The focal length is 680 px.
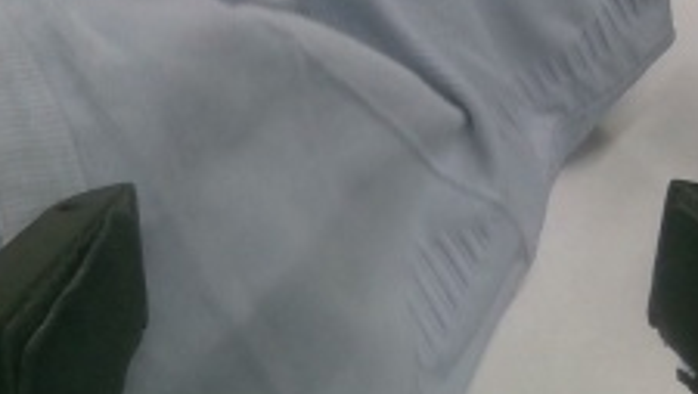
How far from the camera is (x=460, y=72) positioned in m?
0.208

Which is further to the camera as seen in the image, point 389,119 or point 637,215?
point 637,215

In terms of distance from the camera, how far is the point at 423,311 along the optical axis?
190 millimetres

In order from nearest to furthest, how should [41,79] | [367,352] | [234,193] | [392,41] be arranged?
[41,79] → [234,193] → [367,352] → [392,41]

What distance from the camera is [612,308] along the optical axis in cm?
25.8

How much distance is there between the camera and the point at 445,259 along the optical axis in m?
0.197

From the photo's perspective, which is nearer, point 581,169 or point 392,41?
point 392,41

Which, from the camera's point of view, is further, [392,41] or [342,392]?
[392,41]

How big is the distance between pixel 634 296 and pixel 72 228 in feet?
0.777

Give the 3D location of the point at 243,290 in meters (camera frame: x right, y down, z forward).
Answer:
(-0.022, 0.020, 0.142)

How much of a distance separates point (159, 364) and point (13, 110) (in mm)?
51

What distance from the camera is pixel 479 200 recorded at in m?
0.206

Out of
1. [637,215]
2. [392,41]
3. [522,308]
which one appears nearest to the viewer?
[392,41]

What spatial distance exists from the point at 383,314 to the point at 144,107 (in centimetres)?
8.4

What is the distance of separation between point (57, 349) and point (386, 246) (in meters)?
0.119

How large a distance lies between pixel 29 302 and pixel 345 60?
0.115 m

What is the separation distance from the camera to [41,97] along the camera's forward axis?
113 millimetres

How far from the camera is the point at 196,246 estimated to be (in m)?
0.134

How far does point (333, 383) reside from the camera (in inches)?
6.27

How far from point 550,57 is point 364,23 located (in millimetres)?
85

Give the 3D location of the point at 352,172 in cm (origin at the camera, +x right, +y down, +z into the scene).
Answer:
(0.1, -0.6, 17.1)

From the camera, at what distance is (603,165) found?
30.5 cm

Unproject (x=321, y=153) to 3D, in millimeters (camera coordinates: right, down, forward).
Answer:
(-7, -11, 163)
